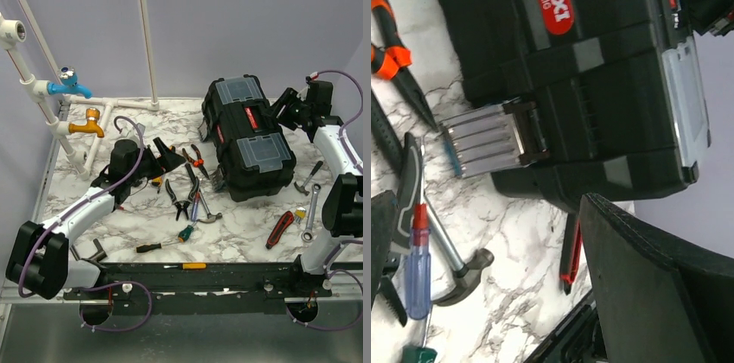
<question>What's the left-right separation from the fingertips to the hammer located at (454, 264)? A rough figure will do. Write numbers in words.</question>
<answer>Four centimetres left.</answer>
<question>Along the tool's pointing axis, how far past the tip is the hammer located at (454, 264)? A rough figure will do. Write numbers in words.</question>
<answer>Five centimetres.</answer>
<question>Is the blue screwdriver located at (417, 269) left or right of the gripper, and by how much? A rough figure will do. Write numbers in words.</question>
<answer>Seven centimetres left.</answer>
<question>Tell me the distance between the camera and the blue screwdriver located at (417, 269). A rough figure will do. Write numbers in words.</question>
<answer>Thirty centimetres.</answer>
